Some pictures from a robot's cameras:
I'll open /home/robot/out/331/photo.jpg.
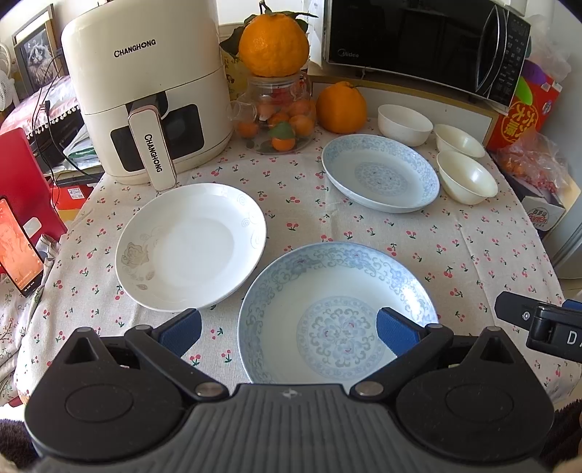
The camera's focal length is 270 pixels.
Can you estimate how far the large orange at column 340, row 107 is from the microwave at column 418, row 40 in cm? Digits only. 22.9
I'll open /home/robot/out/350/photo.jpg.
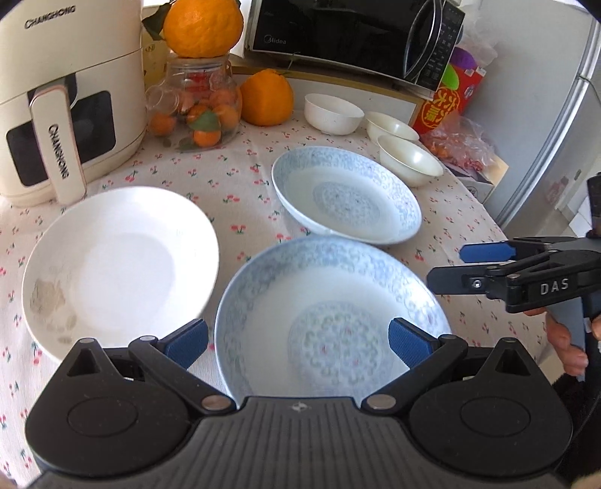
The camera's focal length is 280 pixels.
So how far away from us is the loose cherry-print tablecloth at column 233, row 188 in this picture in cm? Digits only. 29.9
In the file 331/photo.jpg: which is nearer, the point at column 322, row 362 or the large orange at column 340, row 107 point at column 322, row 362
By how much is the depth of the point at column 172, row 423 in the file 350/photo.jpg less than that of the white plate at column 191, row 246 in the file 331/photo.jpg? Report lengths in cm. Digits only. 25.0
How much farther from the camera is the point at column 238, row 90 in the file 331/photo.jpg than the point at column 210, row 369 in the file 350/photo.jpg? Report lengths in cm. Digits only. 27.4
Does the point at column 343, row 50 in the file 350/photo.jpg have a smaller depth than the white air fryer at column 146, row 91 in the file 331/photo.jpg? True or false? False.
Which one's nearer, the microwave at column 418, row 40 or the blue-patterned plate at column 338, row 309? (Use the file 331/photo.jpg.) blue-patterned plate
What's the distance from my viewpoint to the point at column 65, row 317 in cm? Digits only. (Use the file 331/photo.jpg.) 23.6
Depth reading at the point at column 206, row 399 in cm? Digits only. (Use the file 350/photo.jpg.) 6.1
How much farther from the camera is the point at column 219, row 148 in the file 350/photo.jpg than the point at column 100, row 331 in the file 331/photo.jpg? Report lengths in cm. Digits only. 11.3
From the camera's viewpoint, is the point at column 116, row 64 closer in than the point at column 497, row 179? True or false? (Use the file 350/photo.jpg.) True.
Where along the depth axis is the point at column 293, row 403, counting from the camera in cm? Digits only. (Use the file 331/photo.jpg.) 5.5
